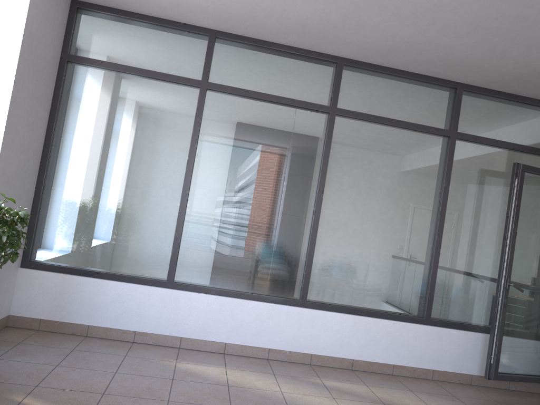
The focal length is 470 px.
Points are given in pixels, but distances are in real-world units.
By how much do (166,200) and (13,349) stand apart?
5.44ft

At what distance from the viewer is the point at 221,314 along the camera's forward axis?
4199mm

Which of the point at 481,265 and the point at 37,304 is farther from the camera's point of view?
the point at 481,265

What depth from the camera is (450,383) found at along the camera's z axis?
4.43 m

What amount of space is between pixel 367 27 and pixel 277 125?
1170 millimetres

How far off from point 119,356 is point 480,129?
3929 millimetres

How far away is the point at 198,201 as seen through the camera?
14.0 feet

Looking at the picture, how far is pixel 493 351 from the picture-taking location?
4.28m

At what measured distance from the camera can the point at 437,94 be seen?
4.62 metres

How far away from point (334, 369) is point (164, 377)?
165cm

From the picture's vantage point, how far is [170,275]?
13.7 feet

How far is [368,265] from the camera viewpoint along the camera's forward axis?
447 cm

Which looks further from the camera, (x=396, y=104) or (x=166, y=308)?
(x=396, y=104)

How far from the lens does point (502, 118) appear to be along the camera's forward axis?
4.70 m

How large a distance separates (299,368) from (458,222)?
82.4 inches

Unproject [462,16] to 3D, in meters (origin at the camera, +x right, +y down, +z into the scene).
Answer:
(1.38, -1.34, 3.35)

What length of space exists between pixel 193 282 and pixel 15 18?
250 cm

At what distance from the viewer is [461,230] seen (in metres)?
4.60

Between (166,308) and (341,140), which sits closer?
(166,308)

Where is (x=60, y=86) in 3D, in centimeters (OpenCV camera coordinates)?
(-184, -102, 411)

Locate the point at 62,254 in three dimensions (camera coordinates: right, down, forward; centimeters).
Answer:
(-182, 46, 409)
